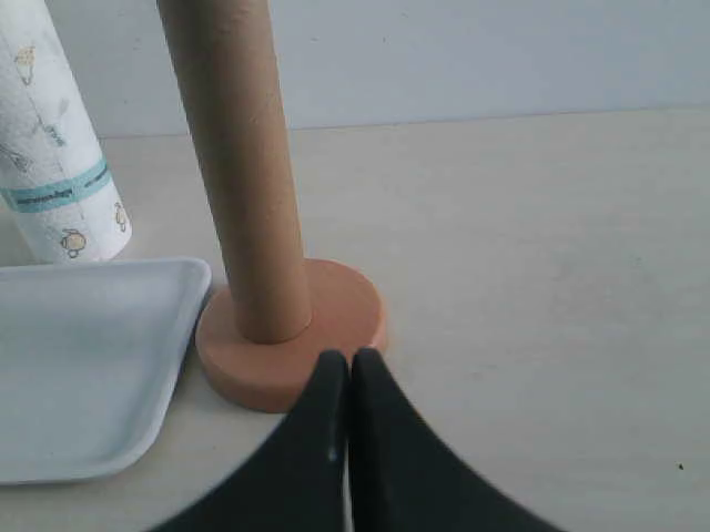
Q: Identify whether the tray near <94, 335> is left or right of the gripper in the image.
[a] right
[b] left
A: b
Q: What distance along the pointing axis separates the jaws from the tray near <94, 335>?
[a] 35.0 cm
[b] 49.7 cm
[c] 24.7 cm
A: c
